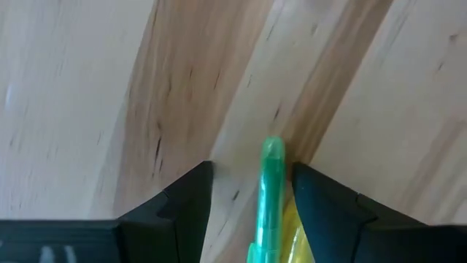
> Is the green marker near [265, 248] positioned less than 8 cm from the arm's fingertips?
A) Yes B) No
A
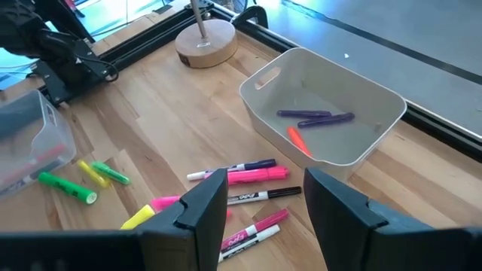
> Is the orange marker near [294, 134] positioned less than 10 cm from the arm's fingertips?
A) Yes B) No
B
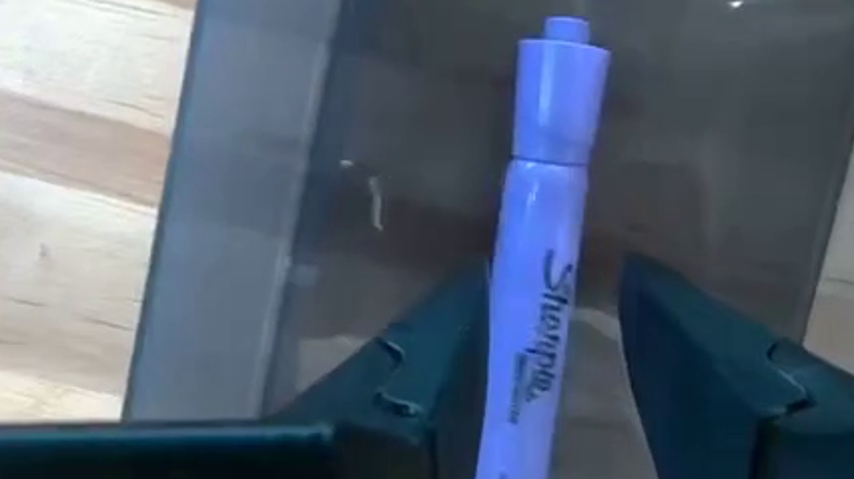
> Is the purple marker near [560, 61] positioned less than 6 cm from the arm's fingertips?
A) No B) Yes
B
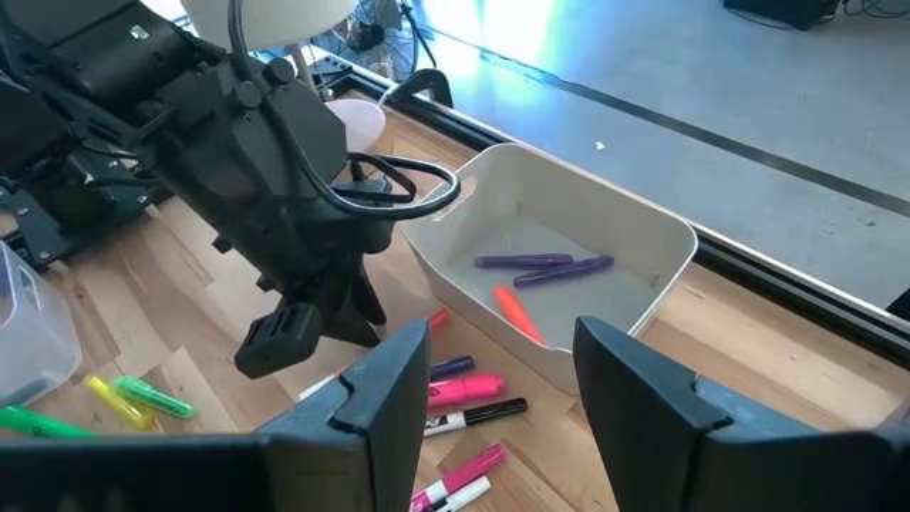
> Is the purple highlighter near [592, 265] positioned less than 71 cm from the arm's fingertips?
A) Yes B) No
A
